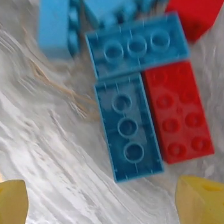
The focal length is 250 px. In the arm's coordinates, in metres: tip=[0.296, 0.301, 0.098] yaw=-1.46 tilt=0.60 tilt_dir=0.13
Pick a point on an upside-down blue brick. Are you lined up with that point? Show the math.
Upside-down blue brick: pixel (128, 127)
Going straight down, the gripper lands at: (102, 163)
Offset right in the image ≈ 0.017 m
Offset up in the image ≈ 0.025 m
Image right, in the arm's axes = (cos(yaw), sin(yaw)) = (cos(-1.46), sin(-1.46)) = (0.111, -0.994)
Image up, in the arm's axes = (-sin(yaw), cos(yaw)) = (0.994, 0.111)
Move = offset right × image right + offset up × image up = 0.017 × (0.111, -0.994) + 0.025 × (0.994, 0.111) = (0.027, -0.014) m
Target = tip + move = (0.296, 0.301) + (0.027, -0.014) = (0.323, 0.287) m
Distance to move = √(0.027² + (-0.014)²) = 0.030 m
Lined up (within 0.02 m)? 0.030 ≥ 0.02, so no
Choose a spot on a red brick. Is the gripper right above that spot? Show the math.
Red brick: pixel (177, 110)
Going straight down, the gripper lands at: (102, 163)
Offset right in the image ≈ 0.050 m
Offset up in the image ≈ 0.035 m
Image right, in the arm's axes = (cos(yaw), sin(yaw)) = (cos(-1.46), sin(-1.46)) = (0.111, -0.994)
Image up, in the arm's axes = (-sin(yaw), cos(yaw)) = (0.994, 0.111)
Move = offset right × image right + offset up × image up = 0.050 × (0.111, -0.994) + 0.035 × (0.994, 0.111) = (0.040, -0.046) m
Target = tip + move = (0.296, 0.301) + (0.040, -0.046) = (0.336, 0.255) m
Distance to move = √(0.040² + (-0.046)²) = 0.061 m
Lined up (within 0.02 m)? 0.061 ≥ 0.02, so no
